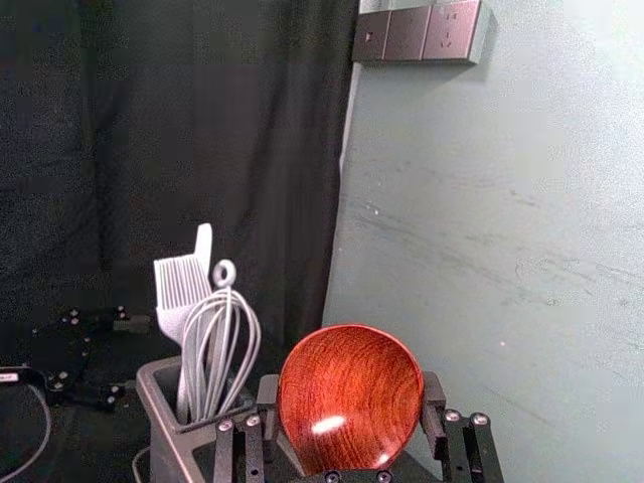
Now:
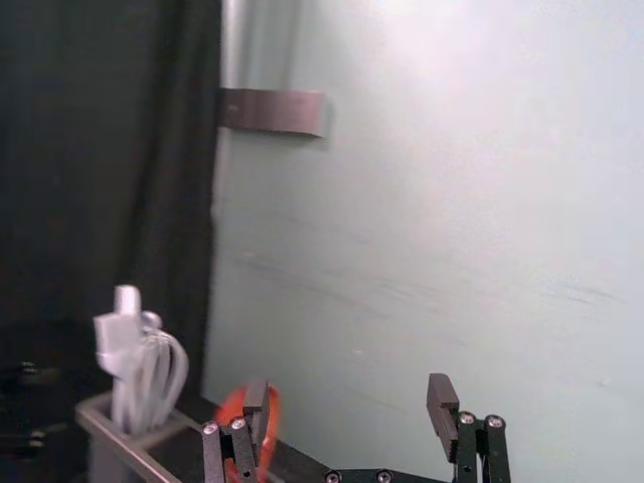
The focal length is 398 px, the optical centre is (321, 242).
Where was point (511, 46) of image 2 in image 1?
out of view
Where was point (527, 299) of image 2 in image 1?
out of view
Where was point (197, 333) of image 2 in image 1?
[315, 297]
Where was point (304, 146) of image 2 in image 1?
[453, 78]
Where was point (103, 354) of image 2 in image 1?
[158, 309]
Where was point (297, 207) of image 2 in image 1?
[437, 157]
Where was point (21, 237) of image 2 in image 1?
[151, 180]
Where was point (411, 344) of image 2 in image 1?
[581, 344]
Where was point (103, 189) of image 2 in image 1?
[227, 133]
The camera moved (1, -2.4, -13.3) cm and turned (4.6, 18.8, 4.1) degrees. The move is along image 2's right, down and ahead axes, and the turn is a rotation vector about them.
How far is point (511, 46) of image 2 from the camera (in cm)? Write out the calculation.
In image 1: out of view, so can't triangulate
Estimated depth ≈ 67.4 cm
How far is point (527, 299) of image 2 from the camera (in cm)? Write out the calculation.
In image 1: out of view, so can't triangulate
Estimated depth ≈ 69.8 cm
